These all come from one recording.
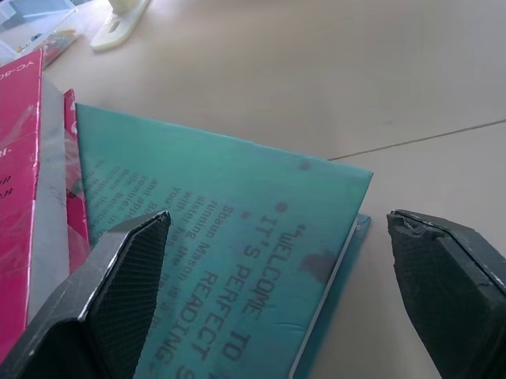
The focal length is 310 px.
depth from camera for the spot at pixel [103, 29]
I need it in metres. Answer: 0.378 m
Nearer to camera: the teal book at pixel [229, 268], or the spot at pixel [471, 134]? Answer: the teal book at pixel [229, 268]
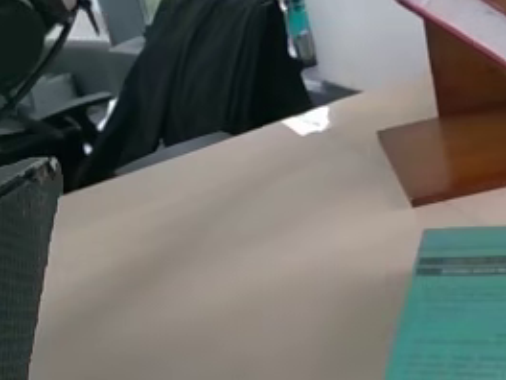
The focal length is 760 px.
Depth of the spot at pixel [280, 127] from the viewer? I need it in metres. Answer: 0.839 m
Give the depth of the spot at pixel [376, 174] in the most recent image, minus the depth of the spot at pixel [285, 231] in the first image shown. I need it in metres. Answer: 0.574 m
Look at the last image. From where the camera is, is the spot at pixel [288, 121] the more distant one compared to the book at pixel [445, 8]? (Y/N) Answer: Y
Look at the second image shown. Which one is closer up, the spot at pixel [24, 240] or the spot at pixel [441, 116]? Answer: the spot at pixel [24, 240]
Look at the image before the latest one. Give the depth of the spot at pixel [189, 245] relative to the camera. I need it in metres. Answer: 0.115 m
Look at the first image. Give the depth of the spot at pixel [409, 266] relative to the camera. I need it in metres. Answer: 0.086 m
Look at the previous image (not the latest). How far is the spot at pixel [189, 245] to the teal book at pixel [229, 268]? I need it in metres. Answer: 0.020 m
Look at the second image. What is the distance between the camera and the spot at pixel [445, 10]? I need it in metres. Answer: 0.493 m
